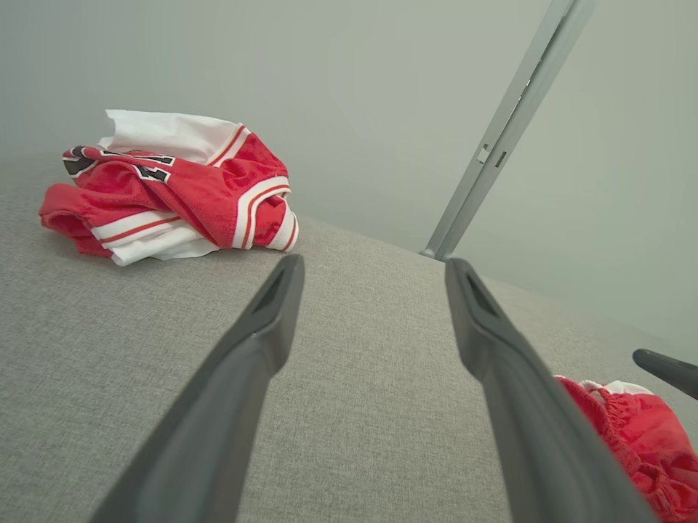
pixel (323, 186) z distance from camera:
67.1 cm
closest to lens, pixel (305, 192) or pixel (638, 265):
pixel (305, 192)
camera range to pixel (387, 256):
42.3 cm
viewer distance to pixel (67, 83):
54.8 cm
